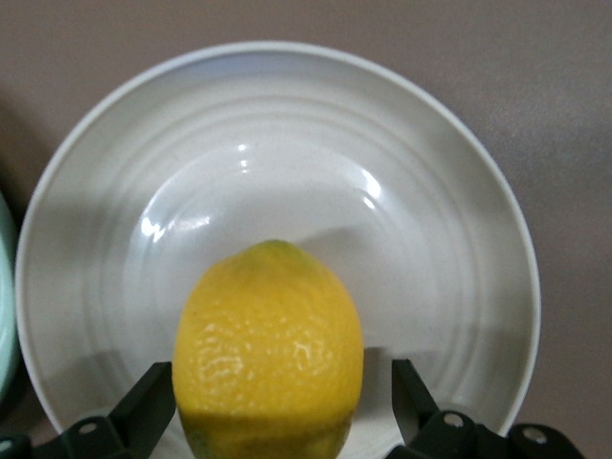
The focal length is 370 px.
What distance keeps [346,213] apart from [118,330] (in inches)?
4.35

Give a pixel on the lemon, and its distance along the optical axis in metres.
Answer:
(273, 354), 0.098 metres

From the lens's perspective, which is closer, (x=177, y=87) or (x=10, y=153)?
(x=177, y=87)

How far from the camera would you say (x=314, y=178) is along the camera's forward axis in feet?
0.48

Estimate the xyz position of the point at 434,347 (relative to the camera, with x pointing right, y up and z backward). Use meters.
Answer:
(0.051, -0.047, -0.150)

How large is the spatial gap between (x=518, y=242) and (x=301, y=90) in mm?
94

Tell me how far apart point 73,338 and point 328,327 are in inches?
4.60

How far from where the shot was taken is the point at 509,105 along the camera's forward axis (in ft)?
0.47

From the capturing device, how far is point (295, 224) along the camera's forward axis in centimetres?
15.1

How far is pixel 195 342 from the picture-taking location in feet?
0.34

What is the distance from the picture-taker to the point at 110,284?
15.7 cm

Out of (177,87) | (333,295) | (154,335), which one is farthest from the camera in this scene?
(154,335)

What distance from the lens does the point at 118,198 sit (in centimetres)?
14.9

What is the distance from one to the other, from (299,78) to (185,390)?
0.357 feet

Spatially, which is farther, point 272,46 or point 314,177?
point 314,177

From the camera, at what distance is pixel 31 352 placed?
145 mm

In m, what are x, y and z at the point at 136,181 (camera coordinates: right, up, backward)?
(-0.069, 0.020, -0.149)

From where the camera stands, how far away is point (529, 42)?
141mm
